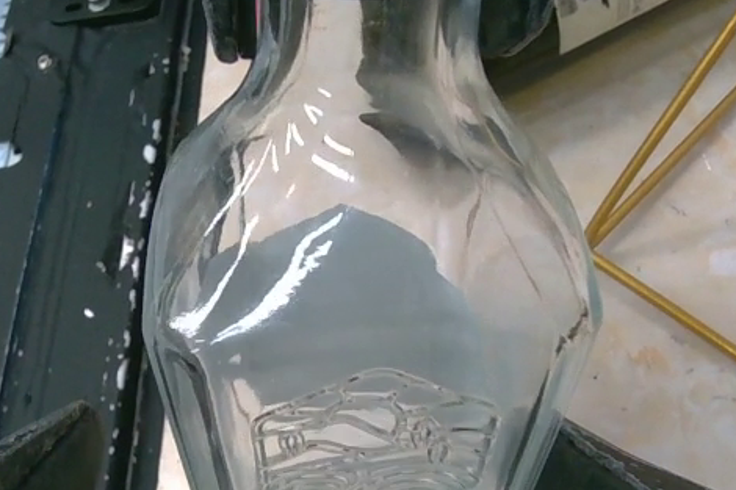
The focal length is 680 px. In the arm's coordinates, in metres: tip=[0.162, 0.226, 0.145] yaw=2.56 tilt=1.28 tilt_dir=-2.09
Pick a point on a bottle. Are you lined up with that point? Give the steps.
Bottle: pixel (368, 312)
Where the gripper would land, going straight down: (303, 419)
Error right in the picture: about 0.021 m
Error up in the picture: about -0.005 m (as if seen from straight overhead; perspective puts the point's pixel above the landing spot)
Picture right, in the arm's axes = (cos(yaw), sin(yaw)) = (cos(2.56), sin(2.56)) = (-0.836, 0.549)
Picture up, in the arm's axes = (-sin(yaw), cos(yaw)) = (-0.549, -0.836)
Move = error right * picture right + error up * picture up = 0.021 * (-0.836, 0.549) + (-0.005) * (-0.549, -0.836) = (-0.015, 0.016) m
New position = tip + move = (0.162, 0.226) + (-0.015, 0.016) = (0.147, 0.242) m
Distance to move = sqrt((-0.015)^2 + 0.016^2) = 0.022 m
Lined up (within 0.02 m)? 0.022 >= 0.02, so no
